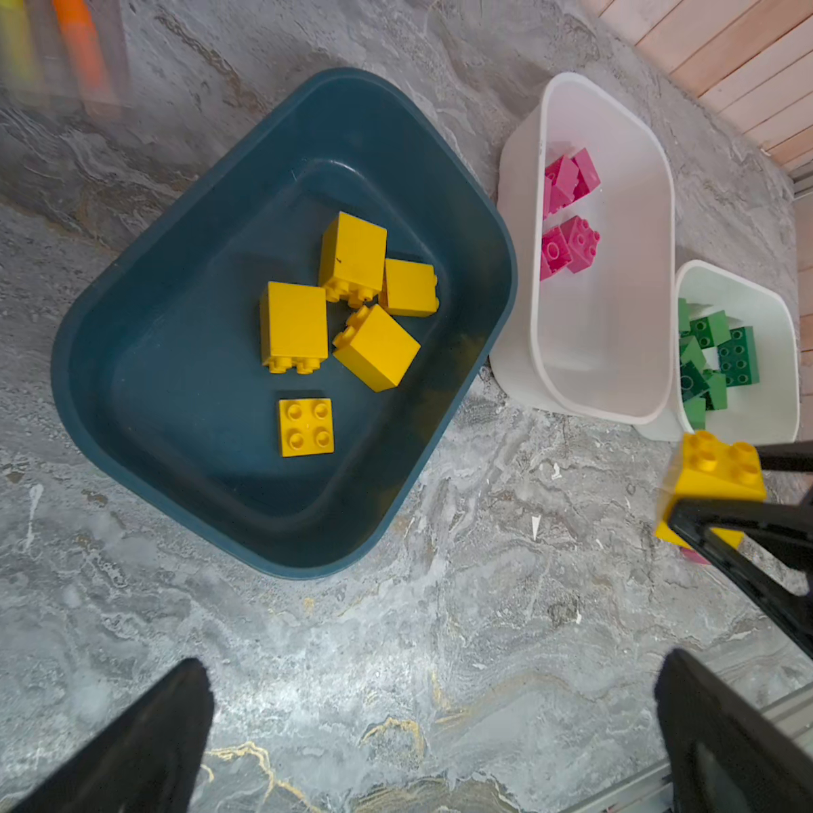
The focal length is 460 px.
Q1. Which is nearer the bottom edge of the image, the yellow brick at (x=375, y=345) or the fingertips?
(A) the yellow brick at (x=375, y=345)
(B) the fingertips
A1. (B)

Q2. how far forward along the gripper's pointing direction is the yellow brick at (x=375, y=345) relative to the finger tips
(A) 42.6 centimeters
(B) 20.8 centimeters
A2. (B)

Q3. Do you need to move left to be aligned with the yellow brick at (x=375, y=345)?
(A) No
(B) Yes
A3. (B)

